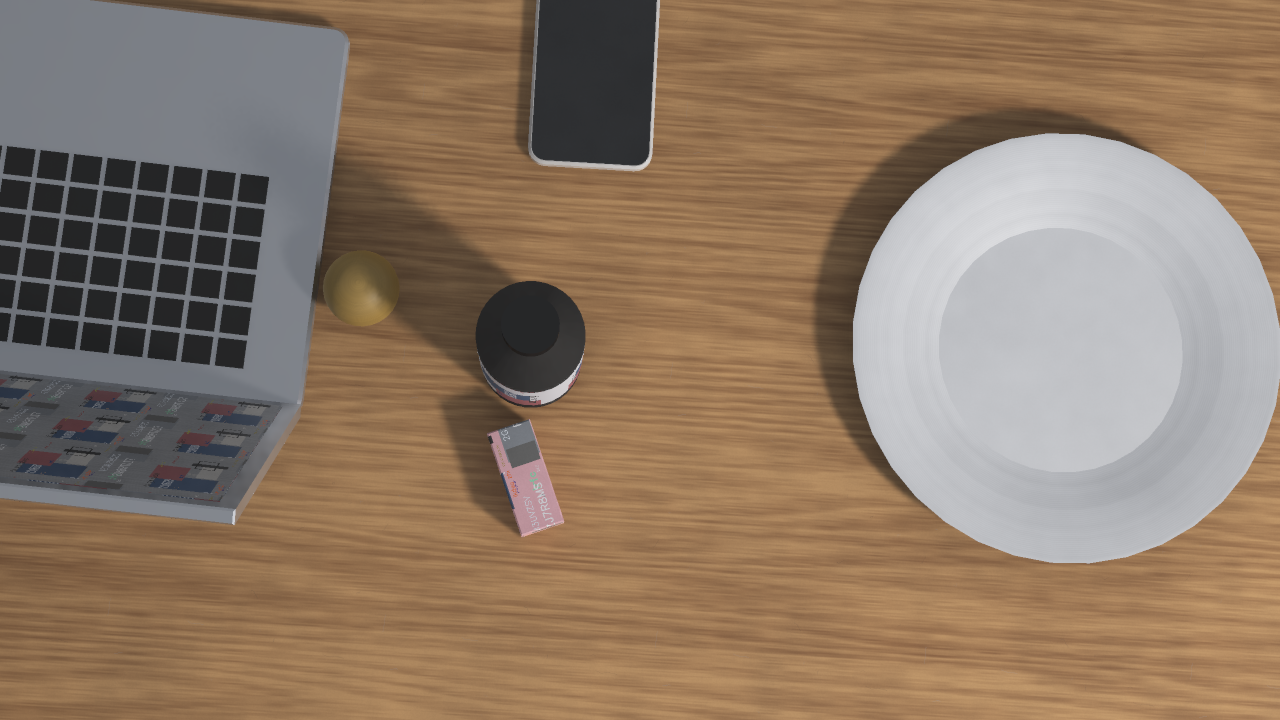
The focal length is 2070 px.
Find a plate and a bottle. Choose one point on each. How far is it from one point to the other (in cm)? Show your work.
Plate: pixel (1066, 348), depth: about 120.1 cm
Bottle: pixel (530, 343), depth: about 105.3 cm
Difference in the image plane: about 30.3 cm
Depth difference = 120.1 - 105.3 = 14.8 cm
Total distance = sqrt(difference in the image plane^2 + depth difference^2) = sqrt(30.3^2 + 14.8^2) = 33.7 cm
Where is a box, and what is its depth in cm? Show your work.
Location: (525, 478)
Opposite edges: (508, 426), (542, 529)
Span in pixels = sqrt((542 - 508)^2 + (529 - 426)^2) = 108 px
True span: about 6.1 cm
Distance from the camera = focal length * true span / span in pixels = 2070 * 6.1 / 108 = 116.9 cm
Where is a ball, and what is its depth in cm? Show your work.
Location: (361, 288)
Opposite edges: (334, 261), (387, 314)
Span in pixels = sqrt((387 - 334)^2 + (314 - 261)^2) = 75 px
True span: about 4.2 cm
Distance from the camera = focal length * true span / span in pixels = 2070 * 4.2 / 75 = 115.9 cm
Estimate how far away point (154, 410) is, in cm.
111.8
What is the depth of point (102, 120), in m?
1.182
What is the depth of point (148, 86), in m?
1.186
